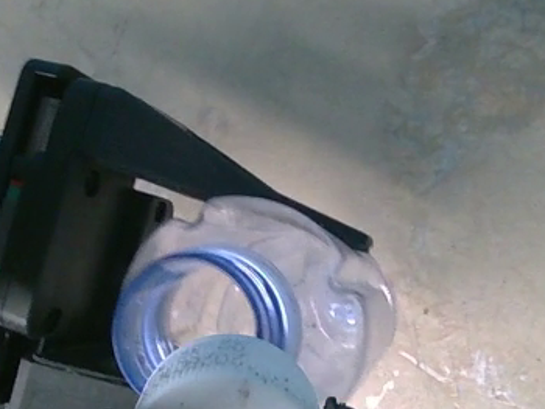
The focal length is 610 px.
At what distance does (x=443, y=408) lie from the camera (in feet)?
1.007

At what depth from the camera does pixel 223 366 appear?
0.311ft

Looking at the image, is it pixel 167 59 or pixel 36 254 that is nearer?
pixel 36 254

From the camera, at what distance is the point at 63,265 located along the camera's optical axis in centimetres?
16.2

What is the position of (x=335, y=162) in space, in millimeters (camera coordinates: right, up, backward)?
(35, 24, -355)

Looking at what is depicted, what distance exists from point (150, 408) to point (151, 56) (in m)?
0.374

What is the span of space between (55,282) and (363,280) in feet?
0.268

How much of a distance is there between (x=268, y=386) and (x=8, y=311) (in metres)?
0.091

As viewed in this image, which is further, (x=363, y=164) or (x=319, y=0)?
(x=319, y=0)

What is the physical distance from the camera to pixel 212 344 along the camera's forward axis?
0.102 meters

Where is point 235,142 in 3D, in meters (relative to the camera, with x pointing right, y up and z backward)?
(-0.024, 0.039, -0.389)

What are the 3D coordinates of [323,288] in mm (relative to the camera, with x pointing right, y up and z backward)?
(11, -19, -142)

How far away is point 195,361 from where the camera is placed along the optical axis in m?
0.097

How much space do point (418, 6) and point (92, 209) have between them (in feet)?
0.811

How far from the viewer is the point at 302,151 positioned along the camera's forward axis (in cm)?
36.6

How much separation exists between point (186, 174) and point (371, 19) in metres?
0.240

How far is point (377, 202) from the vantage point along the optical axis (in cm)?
34.0

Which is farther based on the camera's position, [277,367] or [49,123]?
[49,123]

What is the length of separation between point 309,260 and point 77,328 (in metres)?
0.079

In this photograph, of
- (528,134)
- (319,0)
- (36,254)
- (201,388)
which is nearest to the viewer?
(201,388)

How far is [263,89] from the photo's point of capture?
0.385m

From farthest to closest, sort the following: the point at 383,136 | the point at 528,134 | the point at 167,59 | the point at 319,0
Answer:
the point at 167,59 → the point at 319,0 → the point at 383,136 → the point at 528,134

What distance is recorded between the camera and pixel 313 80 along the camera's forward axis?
0.370 m
